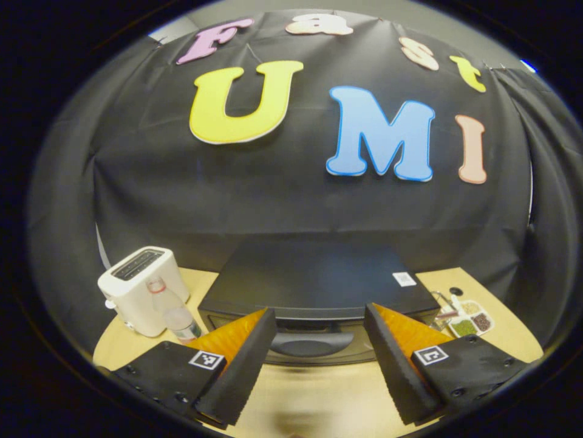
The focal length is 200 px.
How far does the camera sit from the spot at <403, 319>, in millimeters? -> Roughly 96 millimeters from the viewpoint.
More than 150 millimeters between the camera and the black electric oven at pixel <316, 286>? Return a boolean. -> true
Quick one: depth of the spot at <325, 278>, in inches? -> 11.1 inches.
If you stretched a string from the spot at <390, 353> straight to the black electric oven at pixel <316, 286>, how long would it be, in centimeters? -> 19.9 centimeters or so.
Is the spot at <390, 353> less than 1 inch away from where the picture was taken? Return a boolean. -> false
